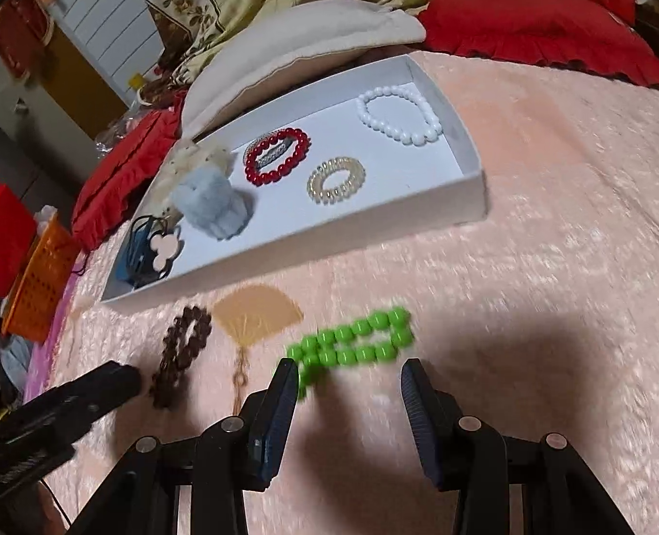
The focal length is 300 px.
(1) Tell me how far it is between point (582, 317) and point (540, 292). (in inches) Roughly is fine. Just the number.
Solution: 1
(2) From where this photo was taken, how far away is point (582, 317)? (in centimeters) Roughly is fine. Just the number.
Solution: 10
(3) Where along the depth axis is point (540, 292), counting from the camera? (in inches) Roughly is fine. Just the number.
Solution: 4
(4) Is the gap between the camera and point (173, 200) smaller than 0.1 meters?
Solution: No.
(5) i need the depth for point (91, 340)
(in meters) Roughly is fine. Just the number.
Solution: 0.28
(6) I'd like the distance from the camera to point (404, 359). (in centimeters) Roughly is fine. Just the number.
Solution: 13
